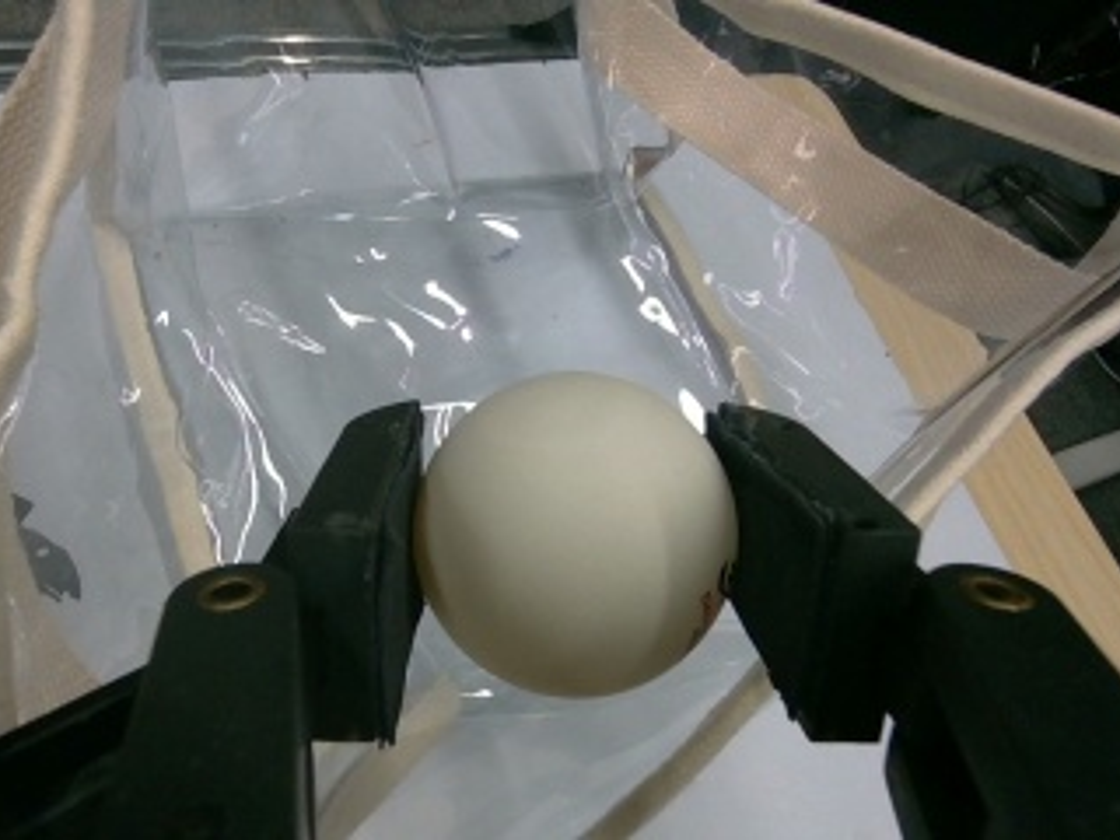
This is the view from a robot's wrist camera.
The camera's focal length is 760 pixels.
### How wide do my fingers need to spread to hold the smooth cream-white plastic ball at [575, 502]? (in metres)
about 0.04 metres

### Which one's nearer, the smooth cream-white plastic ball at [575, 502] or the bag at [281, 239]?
the smooth cream-white plastic ball

